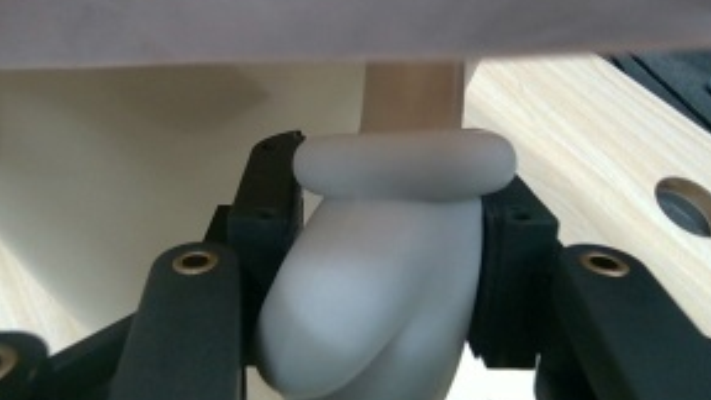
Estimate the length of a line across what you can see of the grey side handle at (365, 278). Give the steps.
Actual size ≈ 3.0 cm
Opposite edges: (284, 260), (472, 302)
Size in pixels = √((472 - 284)² + (302 - 260)²) = 193 px
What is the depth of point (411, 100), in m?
0.099
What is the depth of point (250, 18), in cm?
6.9
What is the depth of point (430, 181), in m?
0.085
